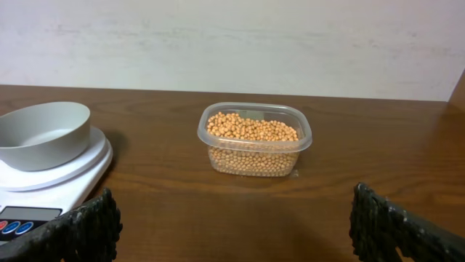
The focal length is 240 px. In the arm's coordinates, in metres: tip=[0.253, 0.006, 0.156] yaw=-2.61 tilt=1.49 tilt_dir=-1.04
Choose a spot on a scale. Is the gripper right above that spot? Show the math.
Scale: at (41, 193)
Spot straight below the gripper: below the picture
Gap right in the picture ≈ -0.232 m
Gap up in the picture ≈ 0.144 m
Picture right, in the arm's axes = (cos(yaw), sin(yaw)) = (cos(-2.61), sin(-2.61)) = (-0.862, -0.507)
Picture up, in the arm's axes = (-sin(yaw), cos(yaw)) = (0.507, -0.862)
Move = gap right * picture right + gap up * picture up = -0.232 * (-0.862, -0.507) + 0.144 * (0.507, -0.862) = (0.273, -0.007) m
Goal = tip + move = (0.253, 0.006) + (0.273, -0.007) = (0.526, -0.001) m
Length of the move = sqrt(0.273^2 + (-0.007)^2) = 0.273 m
Lined up (within 0.02 m)? 0.273 >= 0.02, so no
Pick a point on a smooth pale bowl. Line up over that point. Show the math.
Smooth pale bowl: at (46, 128)
Spot straight below the gripper: below the picture
Gap right in the picture ≈ -0.278 m
Gap up in the picture ≈ 0.239 m
Picture right, in the arm's axes = (cos(yaw), sin(yaw)) = (cos(-2.61), sin(-2.61)) = (-0.862, -0.507)
Picture up, in the arm's axes = (-sin(yaw), cos(yaw)) = (0.507, -0.862)
Move = gap right * picture right + gap up * picture up = -0.278 * (-0.862, -0.507) + 0.239 * (0.507, -0.862) = (0.361, -0.065) m
Goal = tip + move = (0.253, 0.006) + (0.361, -0.065) = (0.614, -0.059) m
Length of the move = sqrt(0.361^2 + (-0.065)^2) = 0.367 m
Lined up before moving (within 0.02 m)? 0.367 >= 0.02, so no
